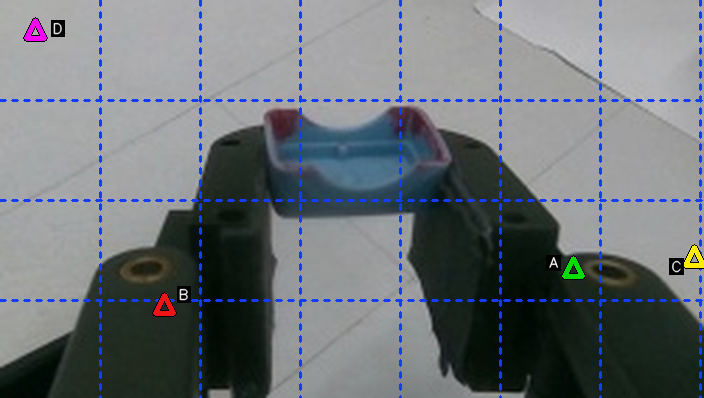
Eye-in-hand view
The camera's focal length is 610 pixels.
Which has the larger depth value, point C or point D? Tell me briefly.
Point D, it's more distant.
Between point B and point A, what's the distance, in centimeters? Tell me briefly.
5.3 centimetres
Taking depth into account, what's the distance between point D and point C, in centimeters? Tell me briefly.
About 22.9 centimetres.
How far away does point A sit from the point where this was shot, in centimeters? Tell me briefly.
Approximately 8.3 centimetres.
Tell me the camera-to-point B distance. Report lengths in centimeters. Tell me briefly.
The depth is 7.0 centimetres.
